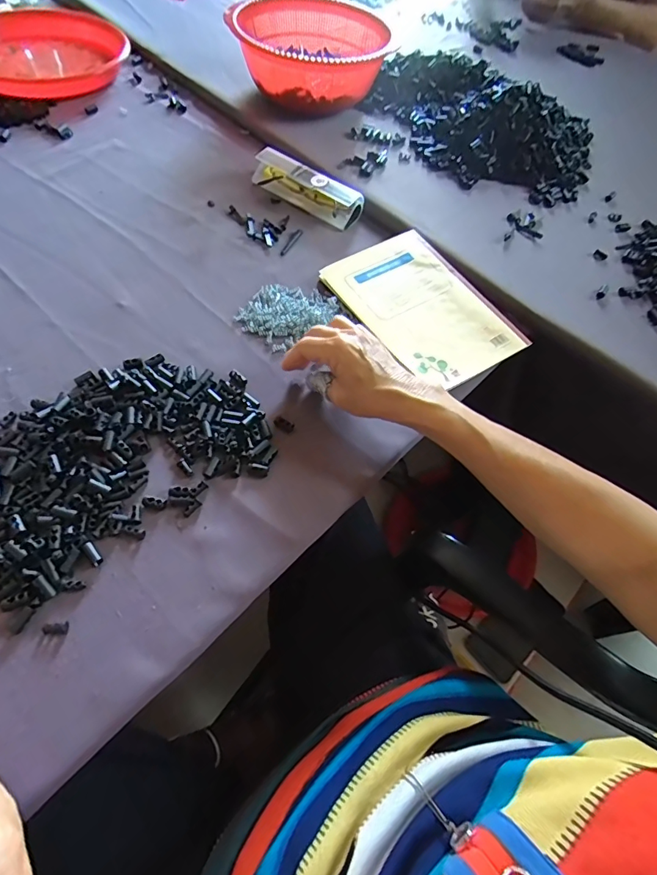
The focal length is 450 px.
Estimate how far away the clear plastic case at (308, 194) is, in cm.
59.0
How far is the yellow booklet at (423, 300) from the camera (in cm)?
50.5
